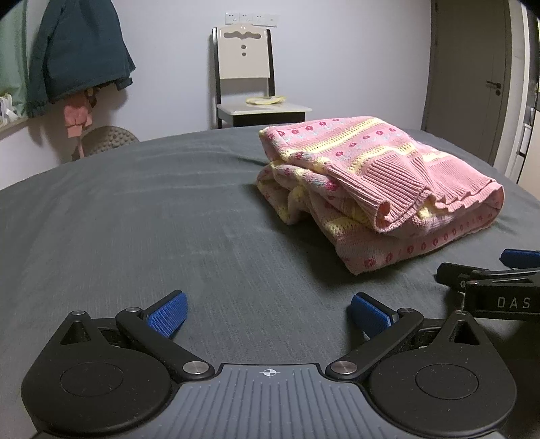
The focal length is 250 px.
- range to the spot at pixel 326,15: 1328 millimeters.
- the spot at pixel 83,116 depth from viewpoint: 935 millimeters.
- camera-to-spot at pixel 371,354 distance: 64 millimeters.
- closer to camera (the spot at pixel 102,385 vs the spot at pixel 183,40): The spot at pixel 102,385.
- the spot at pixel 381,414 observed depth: 40 millimeters.
